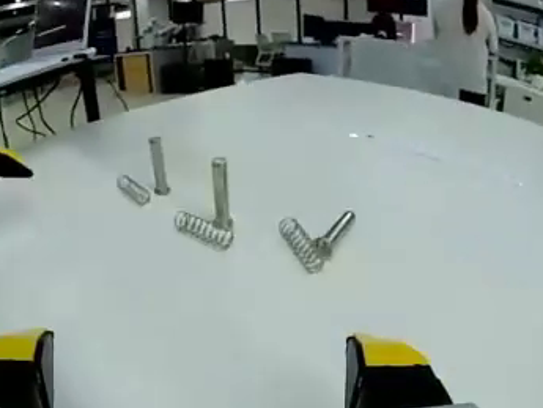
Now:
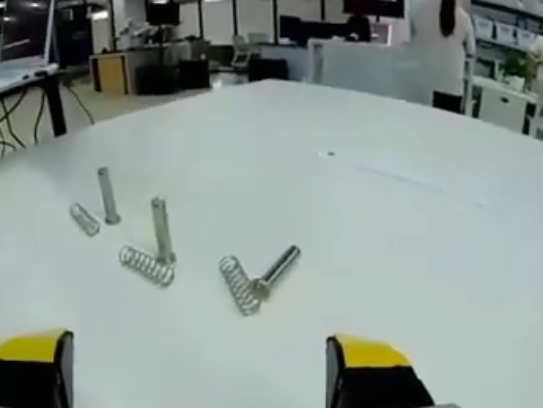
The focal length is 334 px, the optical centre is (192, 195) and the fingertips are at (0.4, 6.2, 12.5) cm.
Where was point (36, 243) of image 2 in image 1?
[82, 213]
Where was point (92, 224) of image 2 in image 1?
[141, 194]
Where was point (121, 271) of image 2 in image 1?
[177, 236]
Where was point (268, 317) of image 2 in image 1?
[331, 275]
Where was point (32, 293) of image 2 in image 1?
[75, 264]
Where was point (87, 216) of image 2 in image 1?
[136, 186]
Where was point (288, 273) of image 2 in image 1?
[347, 233]
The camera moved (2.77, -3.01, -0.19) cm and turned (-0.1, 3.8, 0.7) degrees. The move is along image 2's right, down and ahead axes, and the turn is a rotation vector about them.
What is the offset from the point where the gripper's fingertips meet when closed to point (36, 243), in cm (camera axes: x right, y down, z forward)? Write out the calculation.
Same point in image 1: (82, 213)
Lens distortion: too large to triangulate
Estimated depth ≈ 30.7 cm
Right of the camera ≈ -15.5 cm
Down from the camera ≈ 4.8 cm
Offset = (right, down, depth) - fingertips = (-15.5, 4.8, 30.7) - (0.4, 6.2, 12.5) = (-15.9, -1.4, 18.2) cm
Is that point where the fingertips would close? no
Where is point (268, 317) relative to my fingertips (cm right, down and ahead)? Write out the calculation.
Same point in image 1: (331, 275)
Lens distortion: large, but it mostly cancels out here
Without the rotation = (331, 275) rotated by (0.1, -3.8, -0.7) degrees = (307, 271)
Shift in y = 271 - 317 = -46 px
Pixels from centre = 271 - 195 = 76 px
Depth = (focal length * move down - pixels from centre * move ahead) / shift = (334 * (-3.01) - 76 * (-0.19)) / (-46) = (-1005.34 - (-14.44)) / (-46) = -990.9 / (-46) = 21.5 cm
Right of the camera ≈ 5.3 cm
Down from the camera ≈ 8.4 cm
Offset = (right, down, depth) - fingertips = (5.3, 8.4, 21.5) - (0.4, 6.2, 12.5) = (4.9, 2.2, 9.0) cm
Is that point where the fingertips would close? no
